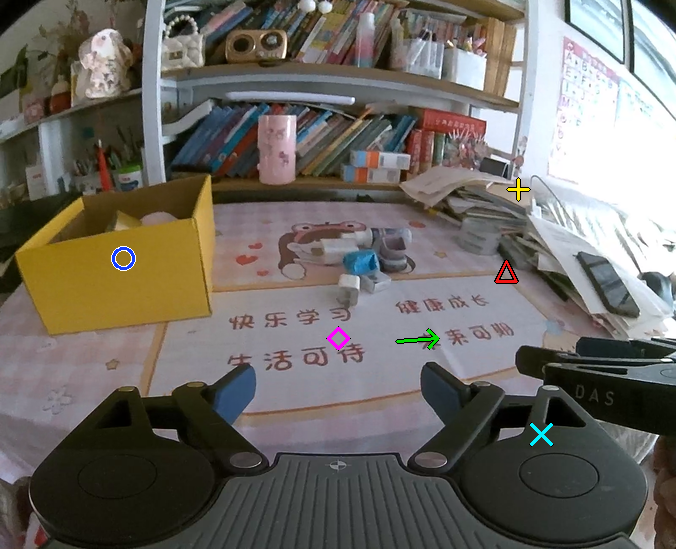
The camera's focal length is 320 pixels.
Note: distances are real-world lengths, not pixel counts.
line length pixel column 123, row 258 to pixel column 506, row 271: 22 inches
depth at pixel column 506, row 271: 19 inches
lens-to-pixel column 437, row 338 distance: 13 inches
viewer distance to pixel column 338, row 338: 13 inches
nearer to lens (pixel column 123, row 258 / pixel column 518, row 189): pixel column 123, row 258
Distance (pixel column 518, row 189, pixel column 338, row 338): 22 inches
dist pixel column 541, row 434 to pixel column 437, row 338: 11 inches
